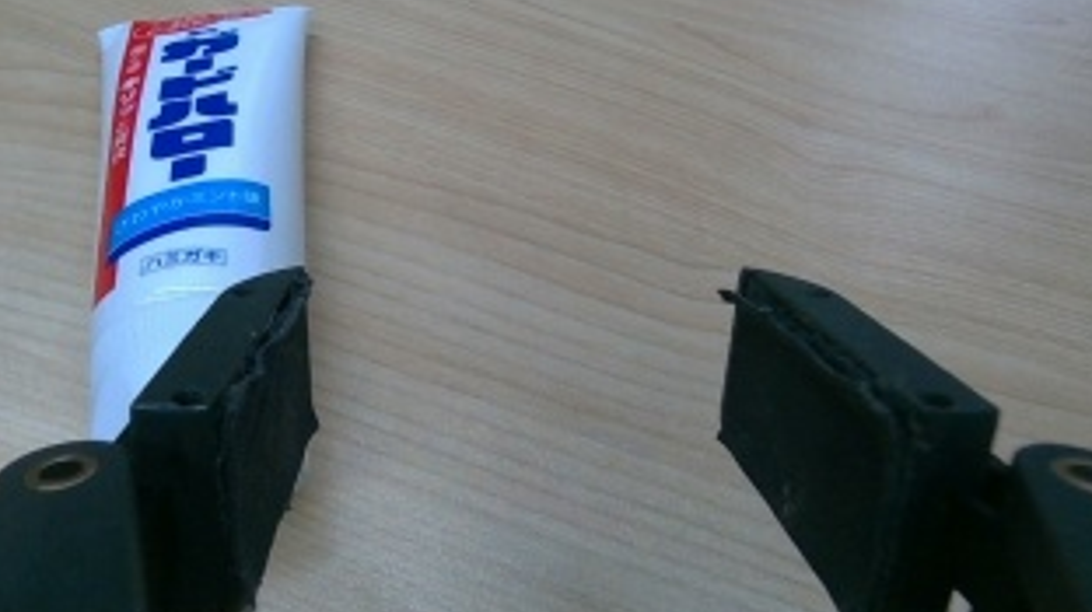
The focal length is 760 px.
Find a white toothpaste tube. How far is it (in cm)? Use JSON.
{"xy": [204, 141], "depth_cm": 16.2}
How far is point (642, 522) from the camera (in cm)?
14.8
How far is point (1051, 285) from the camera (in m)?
0.188
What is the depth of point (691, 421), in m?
0.161
